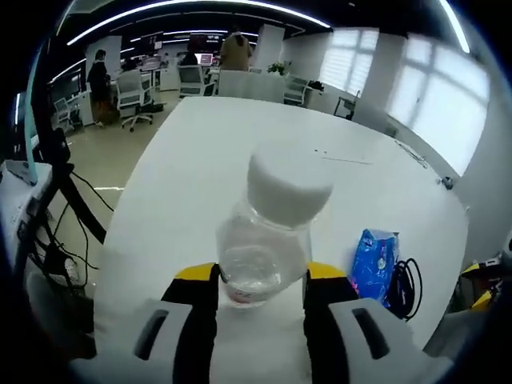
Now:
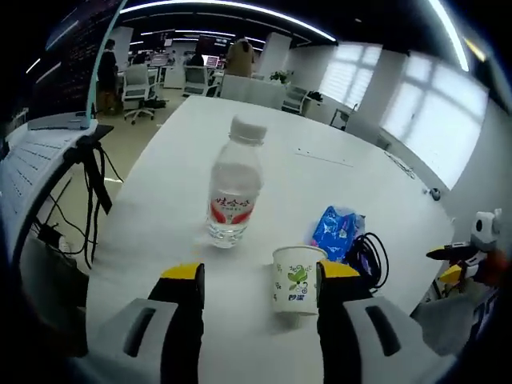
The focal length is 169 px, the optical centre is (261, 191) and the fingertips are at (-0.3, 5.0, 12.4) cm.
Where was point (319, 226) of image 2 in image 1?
[357, 256]
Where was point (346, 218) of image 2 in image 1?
[383, 243]
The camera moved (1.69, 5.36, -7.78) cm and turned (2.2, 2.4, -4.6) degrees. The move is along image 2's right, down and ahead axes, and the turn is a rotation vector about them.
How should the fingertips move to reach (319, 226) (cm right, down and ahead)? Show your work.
Same point in image 1: (357, 256)
Lens distortion: too large to triangulate
Estimated depth ~ 28.2 cm
Right of the camera ~ 10.4 cm
Down from the camera ~ 6.2 cm
Offset = (right, down, depth) - fingertips = (10.4, 6.2, 28.2) - (-0.3, 5.0, 12.4) = (10.7, 1.2, 15.8) cm
Is that point where the fingertips would close? no
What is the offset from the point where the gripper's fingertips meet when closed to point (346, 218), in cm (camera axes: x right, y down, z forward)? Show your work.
Same point in image 1: (383, 243)
Lens distortion: too large to triangulate
Estimated depth ~ 29.2 cm
Right of the camera ~ 16.3 cm
Down from the camera ~ 5.3 cm
Offset = (right, down, depth) - fingertips = (16.3, 5.3, 29.2) - (-0.3, 5.0, 12.4) = (16.6, 0.3, 16.8) cm
Is that point where the fingertips would close? no
